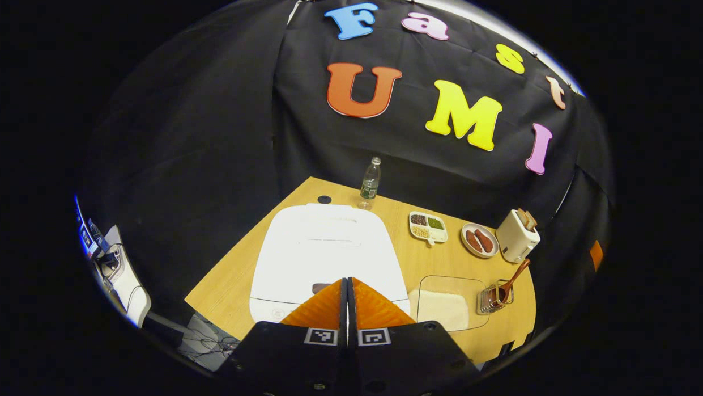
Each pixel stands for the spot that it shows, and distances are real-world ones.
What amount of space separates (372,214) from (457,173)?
0.600 metres

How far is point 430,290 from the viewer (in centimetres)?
39.9

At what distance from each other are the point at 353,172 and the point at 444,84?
2.142 ft

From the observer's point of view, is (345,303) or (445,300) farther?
(445,300)

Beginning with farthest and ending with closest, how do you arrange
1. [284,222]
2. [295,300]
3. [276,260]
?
[284,222], [276,260], [295,300]

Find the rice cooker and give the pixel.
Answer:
[327, 250]

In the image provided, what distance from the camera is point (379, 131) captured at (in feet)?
2.459

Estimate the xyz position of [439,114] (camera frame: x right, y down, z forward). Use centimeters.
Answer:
(38.5, -41.9, 64.6)

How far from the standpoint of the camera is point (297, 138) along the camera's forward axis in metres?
0.840

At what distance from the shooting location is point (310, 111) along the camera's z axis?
753 millimetres

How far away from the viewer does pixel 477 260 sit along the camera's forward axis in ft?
1.717

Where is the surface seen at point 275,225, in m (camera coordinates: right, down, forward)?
(-0.143, 0.058, 0.313)

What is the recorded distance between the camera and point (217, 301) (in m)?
0.275

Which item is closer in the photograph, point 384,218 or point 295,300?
point 295,300

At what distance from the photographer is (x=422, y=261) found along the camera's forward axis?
0.518 meters

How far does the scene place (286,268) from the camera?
246 millimetres

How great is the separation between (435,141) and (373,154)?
0.965 feet

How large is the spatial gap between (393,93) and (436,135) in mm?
283
